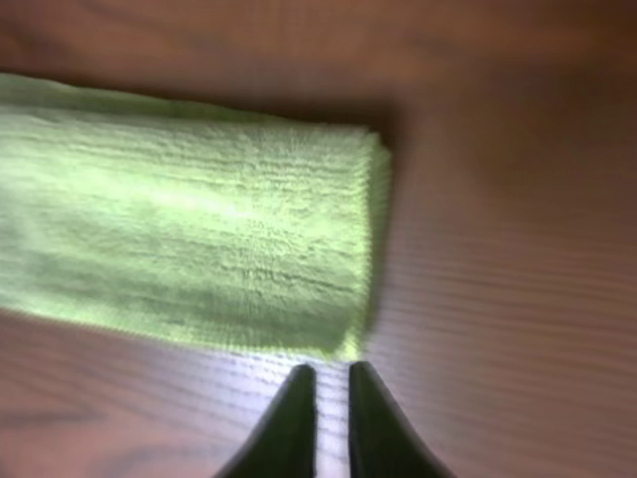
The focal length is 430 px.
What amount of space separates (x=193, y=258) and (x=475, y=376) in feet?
0.424

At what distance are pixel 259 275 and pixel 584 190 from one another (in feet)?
0.421

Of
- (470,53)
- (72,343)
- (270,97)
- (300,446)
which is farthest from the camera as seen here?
(72,343)

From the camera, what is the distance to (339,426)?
7.67 inches

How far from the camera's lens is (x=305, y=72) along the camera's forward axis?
0.165 metres

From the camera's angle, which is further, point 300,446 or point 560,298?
point 560,298

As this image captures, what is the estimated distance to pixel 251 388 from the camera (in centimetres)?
20.2

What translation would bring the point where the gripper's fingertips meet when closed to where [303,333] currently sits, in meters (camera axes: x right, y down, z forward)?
(-0.008, 0.006, 0.090)

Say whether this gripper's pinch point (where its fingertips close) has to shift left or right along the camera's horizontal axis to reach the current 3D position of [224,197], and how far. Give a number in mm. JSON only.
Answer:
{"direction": "left", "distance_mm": 39}

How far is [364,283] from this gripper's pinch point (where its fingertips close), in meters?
0.083

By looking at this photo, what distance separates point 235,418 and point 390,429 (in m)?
0.162

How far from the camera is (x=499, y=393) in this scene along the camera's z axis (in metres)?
0.173

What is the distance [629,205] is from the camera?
147 millimetres

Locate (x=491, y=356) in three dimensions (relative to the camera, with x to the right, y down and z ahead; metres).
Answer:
(0.069, 0.047, 0.170)

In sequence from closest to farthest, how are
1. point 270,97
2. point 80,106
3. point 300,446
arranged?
point 300,446 → point 270,97 → point 80,106

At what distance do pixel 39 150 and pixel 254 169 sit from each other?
0.108 metres

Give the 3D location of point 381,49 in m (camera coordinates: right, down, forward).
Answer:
(0.023, -0.069, 0.157)

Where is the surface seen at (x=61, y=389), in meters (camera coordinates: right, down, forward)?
(-0.137, 0.081, 0.232)

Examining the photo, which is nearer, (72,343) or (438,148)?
(438,148)

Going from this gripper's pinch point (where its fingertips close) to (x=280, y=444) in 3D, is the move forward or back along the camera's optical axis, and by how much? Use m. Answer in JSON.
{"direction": "back", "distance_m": 0.034}

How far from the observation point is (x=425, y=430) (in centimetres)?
18.4

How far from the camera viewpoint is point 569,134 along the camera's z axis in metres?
0.147

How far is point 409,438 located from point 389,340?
118mm

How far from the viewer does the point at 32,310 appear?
0.723 ft

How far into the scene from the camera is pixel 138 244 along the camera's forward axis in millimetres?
195

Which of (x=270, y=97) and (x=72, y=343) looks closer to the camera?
(x=270, y=97)
